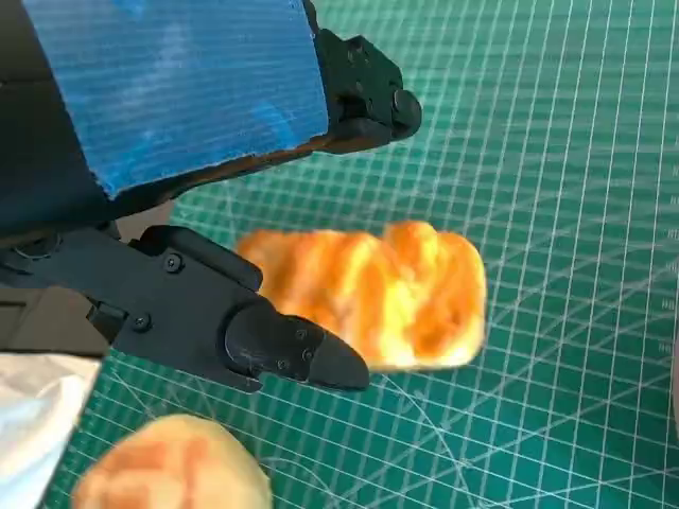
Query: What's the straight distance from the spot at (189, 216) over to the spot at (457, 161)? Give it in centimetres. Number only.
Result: 16.3
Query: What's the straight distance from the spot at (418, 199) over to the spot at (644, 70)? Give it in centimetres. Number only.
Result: 13.2
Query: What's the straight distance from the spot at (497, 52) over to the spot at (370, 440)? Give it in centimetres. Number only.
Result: 22.2
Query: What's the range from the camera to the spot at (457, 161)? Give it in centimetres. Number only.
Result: 22.1
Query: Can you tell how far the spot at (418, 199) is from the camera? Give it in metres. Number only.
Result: 0.219
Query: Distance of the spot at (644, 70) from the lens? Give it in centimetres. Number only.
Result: 21.0
